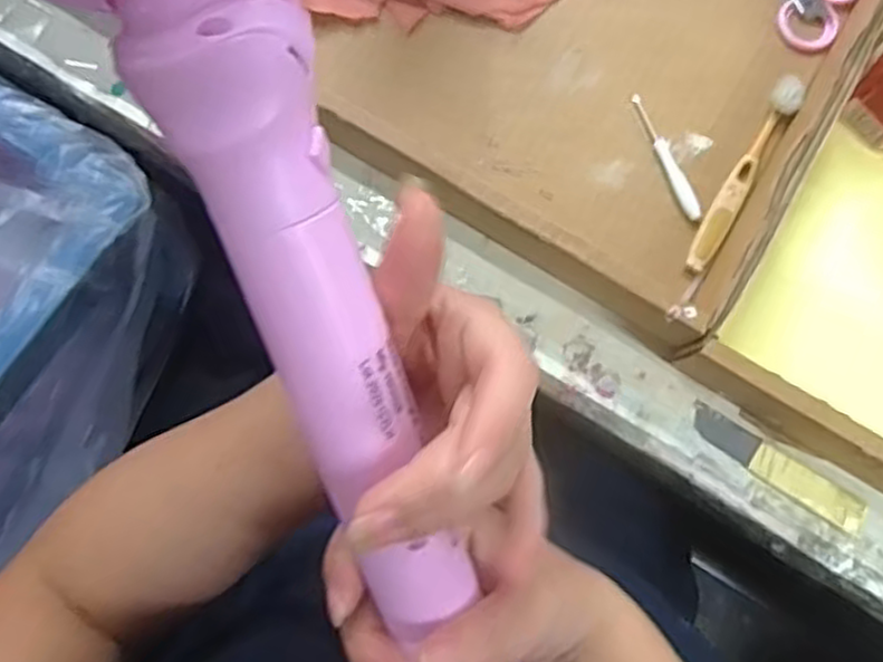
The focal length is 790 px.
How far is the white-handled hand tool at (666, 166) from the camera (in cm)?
47.6
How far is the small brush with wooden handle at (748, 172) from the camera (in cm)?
47.1
